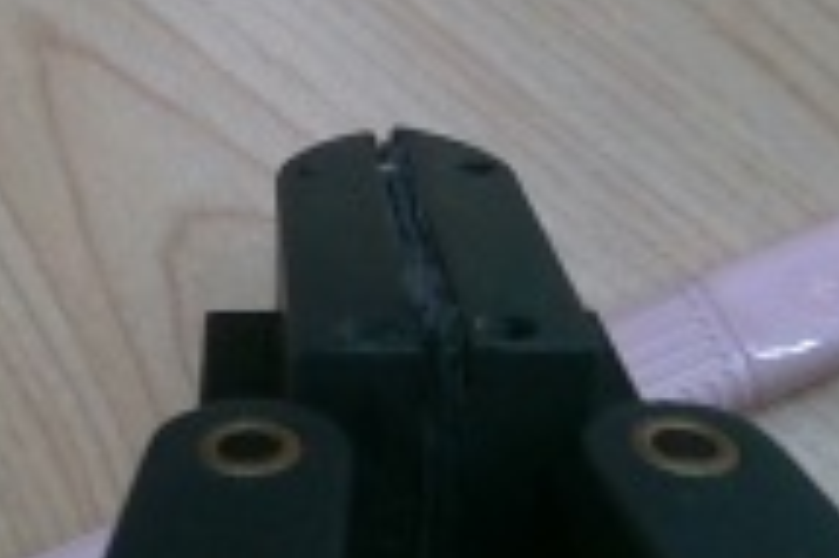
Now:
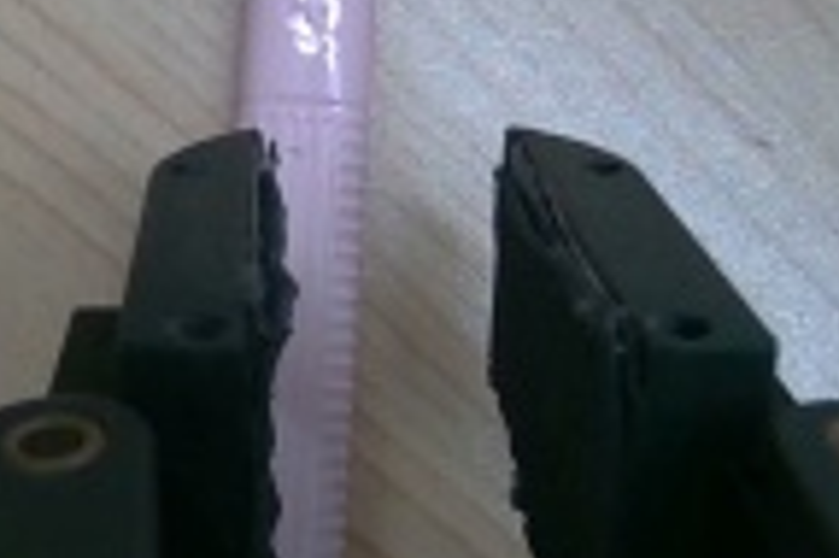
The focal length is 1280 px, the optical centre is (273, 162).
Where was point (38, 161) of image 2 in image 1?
out of view
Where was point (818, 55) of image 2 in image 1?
out of view
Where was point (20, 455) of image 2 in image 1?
on the gripper
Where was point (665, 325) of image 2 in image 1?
on the gripper
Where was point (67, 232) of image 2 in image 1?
out of view
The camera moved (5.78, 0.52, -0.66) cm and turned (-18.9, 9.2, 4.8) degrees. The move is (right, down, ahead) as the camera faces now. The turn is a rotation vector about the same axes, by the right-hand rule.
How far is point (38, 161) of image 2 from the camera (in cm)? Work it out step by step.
In image 1: out of view, so can't triangulate
Estimated depth ≈ 12.9 cm
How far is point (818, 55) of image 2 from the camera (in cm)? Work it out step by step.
In image 1: out of view, so can't triangulate
Estimated depth ≈ 13.1 cm
